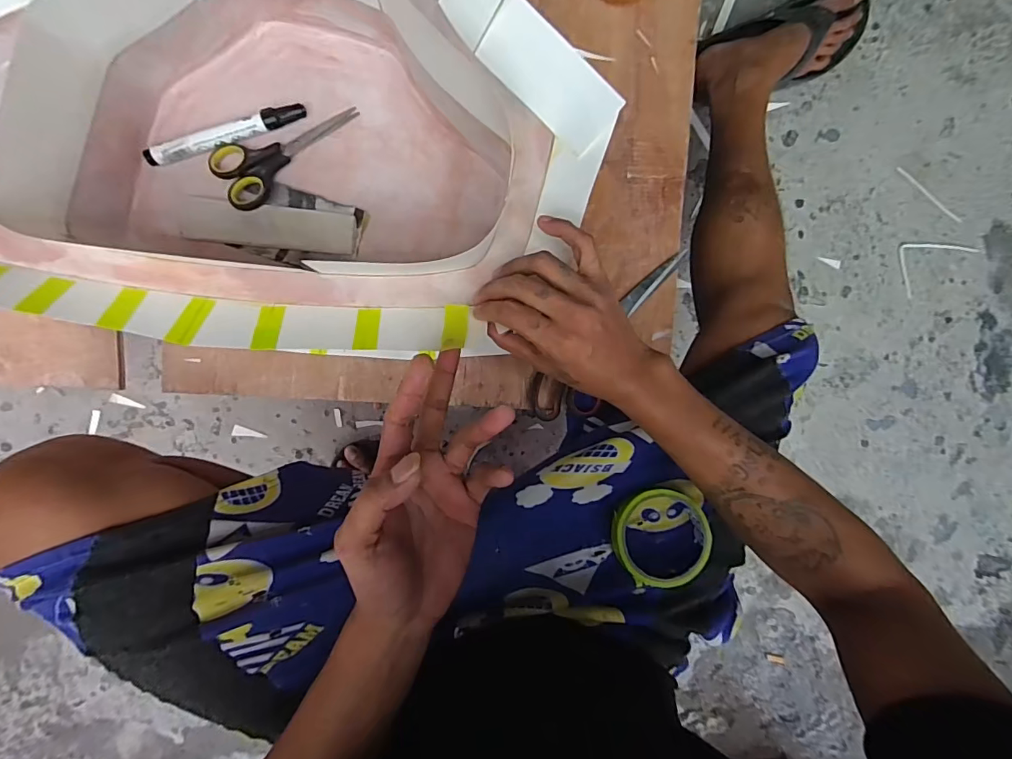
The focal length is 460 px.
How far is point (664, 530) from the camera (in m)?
0.422
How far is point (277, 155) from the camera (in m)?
0.406
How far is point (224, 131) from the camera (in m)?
0.408
